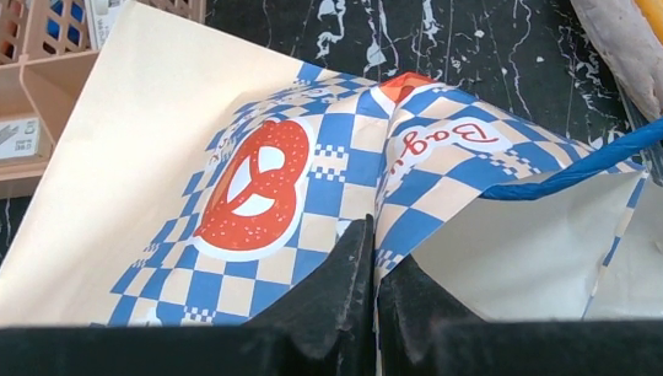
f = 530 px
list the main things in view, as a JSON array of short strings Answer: ["paper bag with pretzel print", "blue twisted cord", "tan plastic basket", "black marbled surface", "black gripper fingers"]
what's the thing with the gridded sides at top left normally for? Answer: It's for holding and organising small items.
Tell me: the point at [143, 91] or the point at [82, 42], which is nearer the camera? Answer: point at [143, 91]
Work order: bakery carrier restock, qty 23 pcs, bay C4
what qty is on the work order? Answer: 23 pcs
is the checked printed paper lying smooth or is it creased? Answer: It's creased and bunched up where the gripper meets it.
